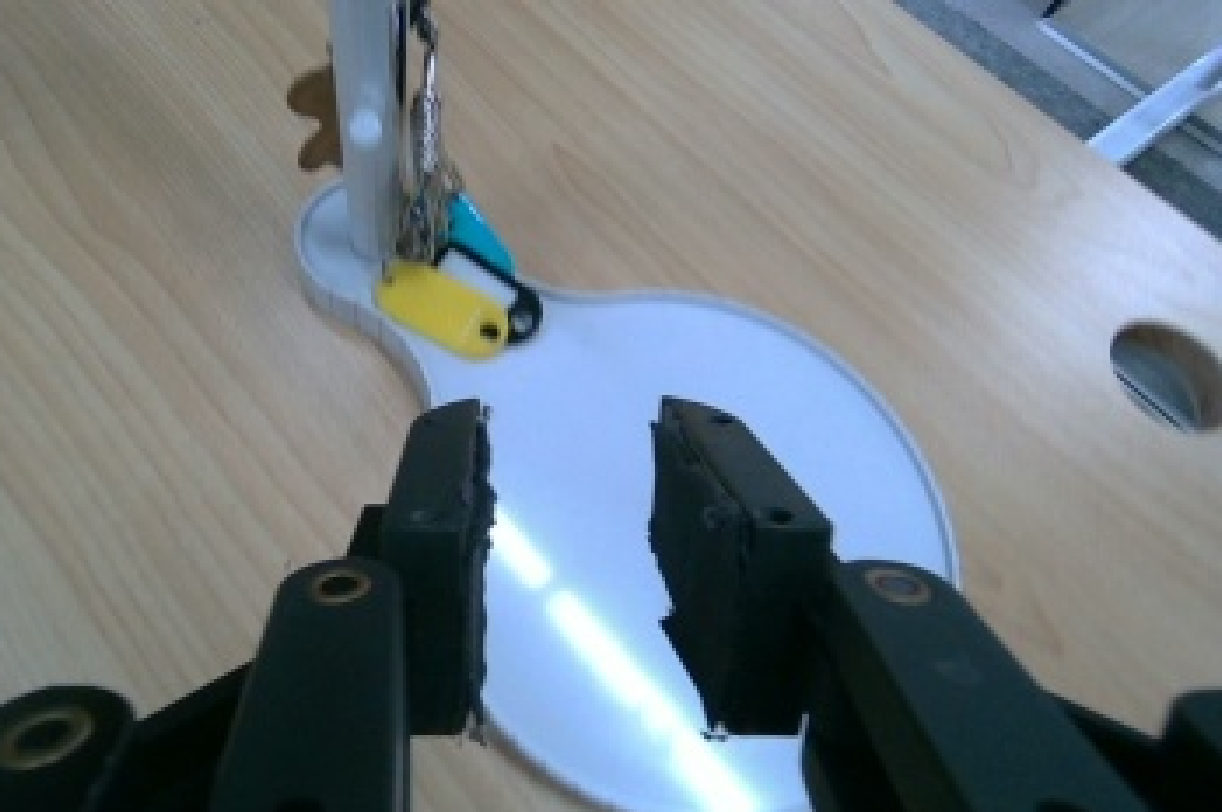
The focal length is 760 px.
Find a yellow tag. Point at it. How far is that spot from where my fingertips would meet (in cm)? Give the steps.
Where the fingertips would meet: at (566, 463), depth ≈ 11.2 cm
Yellow tag: at (421, 299), depth ≈ 25.7 cm
Forward = object depth - fingertip depth = 25.7 - 11.2 = 14.5 cm
Right of the fingertips ≈ -3.7 cm
Down from the fingertips ≈ -4.7 cm
Total distance = √(forward² + right² + down²) = √(14.5² + (-3.7)² + (-4.7)²) = 15.7 cm
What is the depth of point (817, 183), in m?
0.320
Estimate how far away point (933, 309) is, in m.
0.298
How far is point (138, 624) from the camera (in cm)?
21.7
